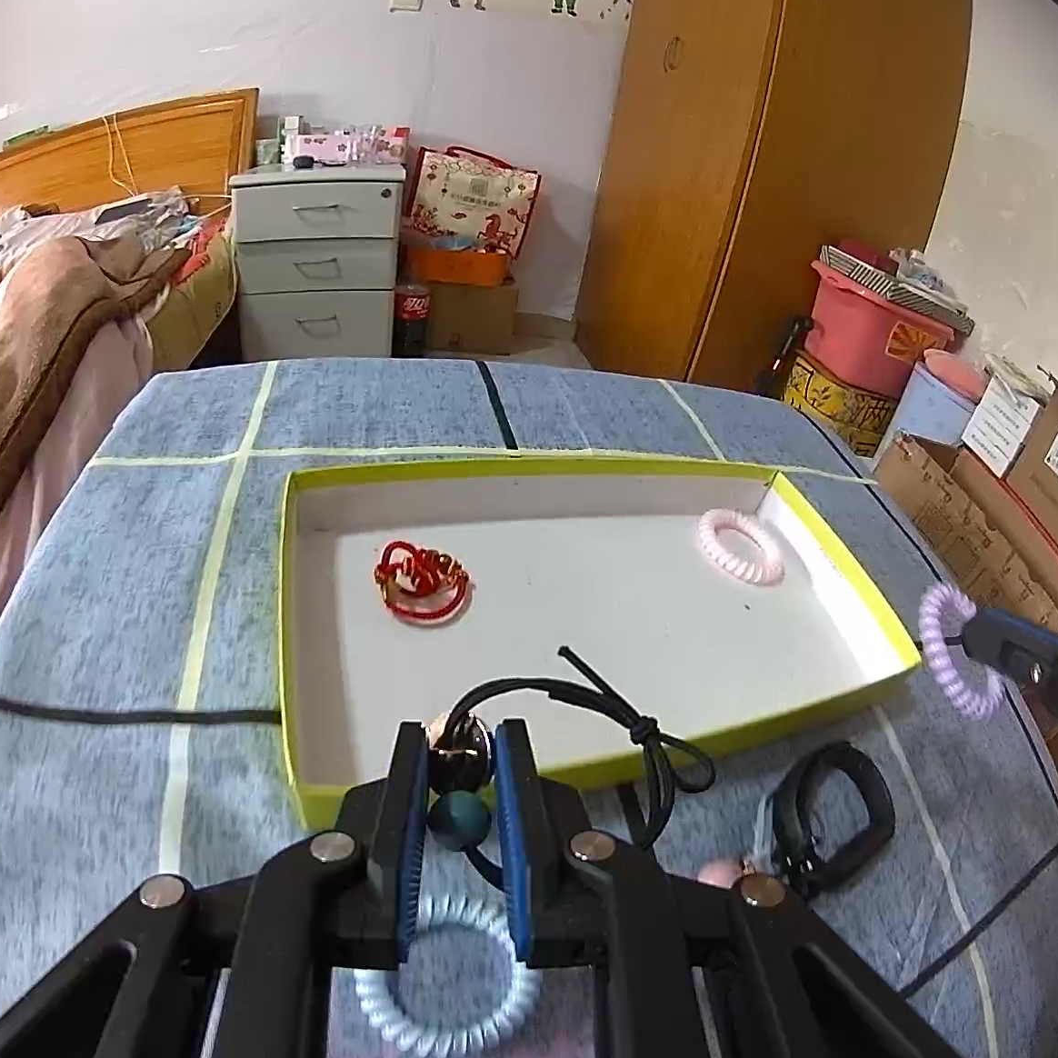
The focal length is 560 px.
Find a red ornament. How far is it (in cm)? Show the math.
Location: (423, 583)
Edge pixels: (373, 572), (469, 600)
Apparent span = sqrt((469 - 373)^2 + (600 - 572)^2) = 100 px
Physical span: about 4.1 cm
Distance = focal length * physical span / apparent span = 560 * 4.1 / 100 = 23.0 cm
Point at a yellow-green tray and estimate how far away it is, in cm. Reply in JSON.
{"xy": [845, 564], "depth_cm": 24.9}
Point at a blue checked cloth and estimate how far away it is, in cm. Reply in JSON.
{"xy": [104, 605], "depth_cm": 21.0}
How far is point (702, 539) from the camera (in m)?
0.28
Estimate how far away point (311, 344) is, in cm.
126.5
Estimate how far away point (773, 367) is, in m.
1.00
